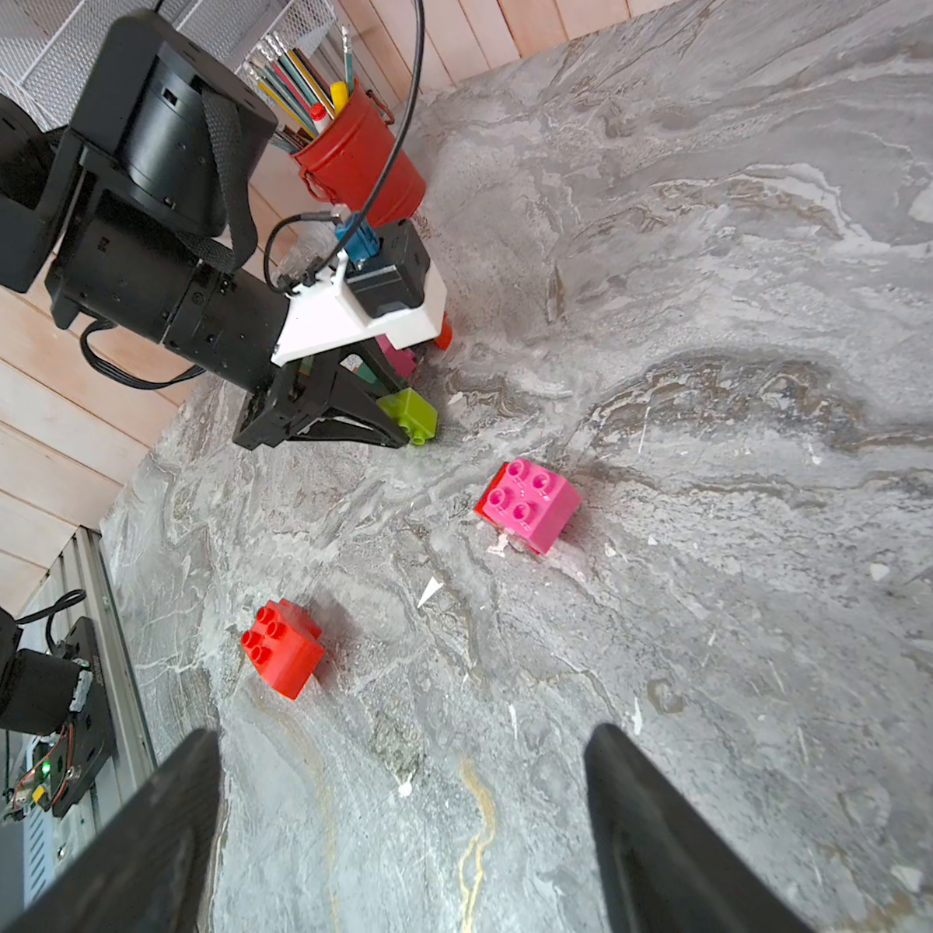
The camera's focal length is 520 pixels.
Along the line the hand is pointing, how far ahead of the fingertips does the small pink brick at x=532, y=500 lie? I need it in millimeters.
153 millimeters
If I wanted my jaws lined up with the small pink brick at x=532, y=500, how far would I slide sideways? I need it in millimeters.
58 millimeters to the right
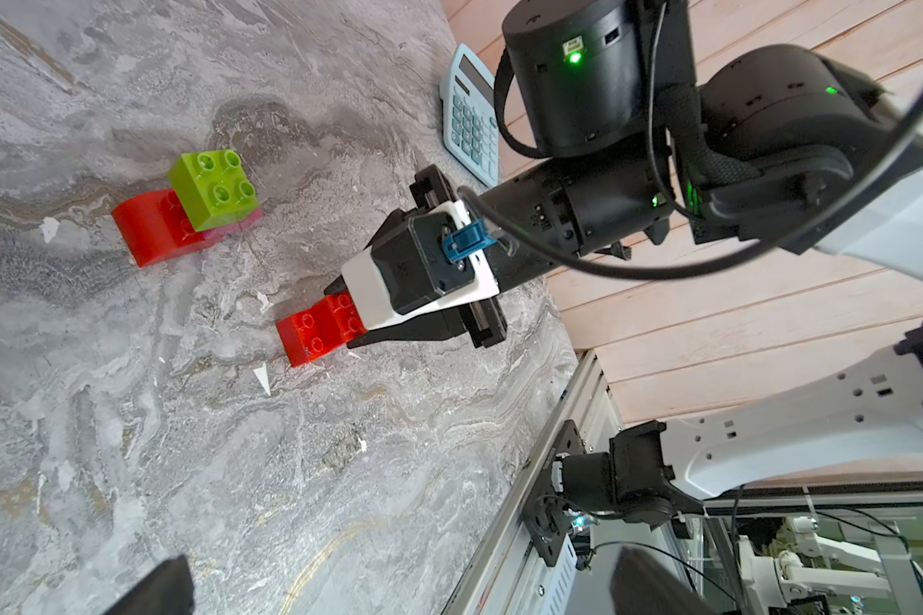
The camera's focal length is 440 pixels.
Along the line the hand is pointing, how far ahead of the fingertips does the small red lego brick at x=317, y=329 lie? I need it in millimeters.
193 millimeters
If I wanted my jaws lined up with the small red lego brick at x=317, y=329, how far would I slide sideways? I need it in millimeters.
57 millimeters to the left
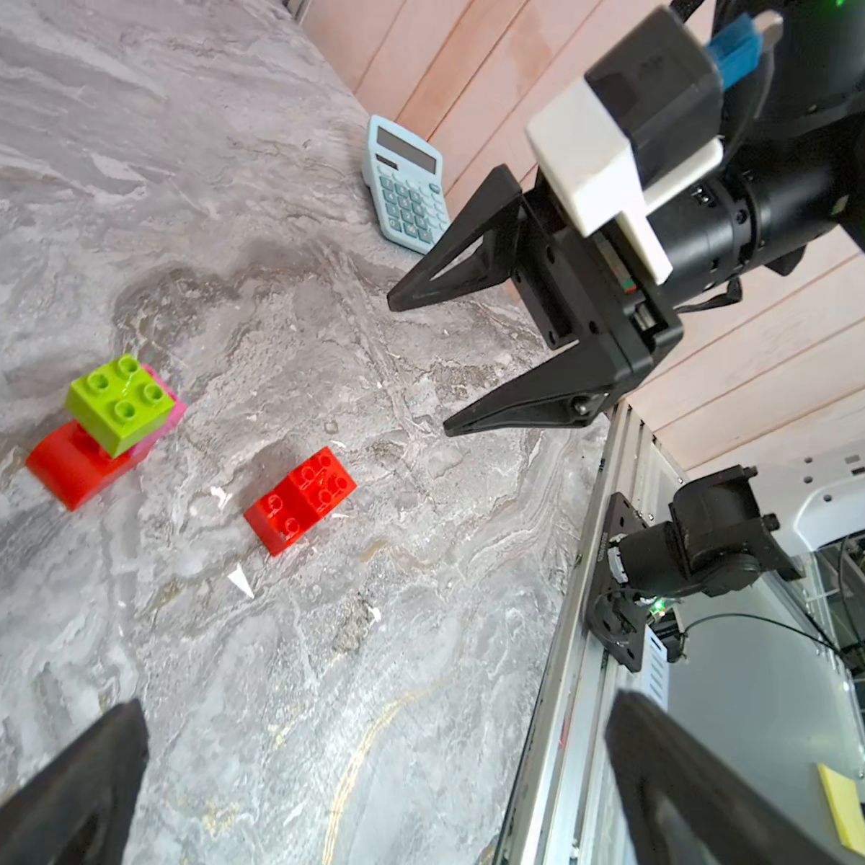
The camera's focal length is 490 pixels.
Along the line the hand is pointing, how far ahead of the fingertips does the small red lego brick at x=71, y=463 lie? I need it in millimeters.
141 millimeters
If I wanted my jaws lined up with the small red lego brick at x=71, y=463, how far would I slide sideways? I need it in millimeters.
147 millimeters to the left
